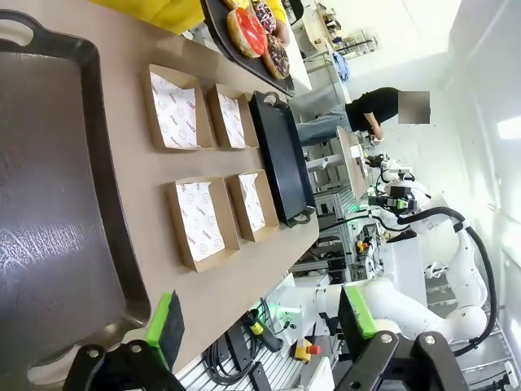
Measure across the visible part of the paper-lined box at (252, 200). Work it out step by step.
True size ≈ 15.2 cm
Opposite edges: (245, 172), (262, 238)
Size in pixels = √((262 - 245)² + (238 - 172)²) = 68 px
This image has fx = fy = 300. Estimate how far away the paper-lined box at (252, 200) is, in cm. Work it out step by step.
Depth = focal length × true size / size in pixels = 300 × 15.2 / 68 = 67.1 cm
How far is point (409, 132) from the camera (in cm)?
385.1
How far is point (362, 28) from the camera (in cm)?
380.7
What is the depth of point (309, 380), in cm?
101.2
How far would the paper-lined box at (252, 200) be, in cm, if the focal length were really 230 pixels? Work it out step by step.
Depth = focal length × true size / size in pixels = 230 × 15.2 / 68 = 51.4 cm
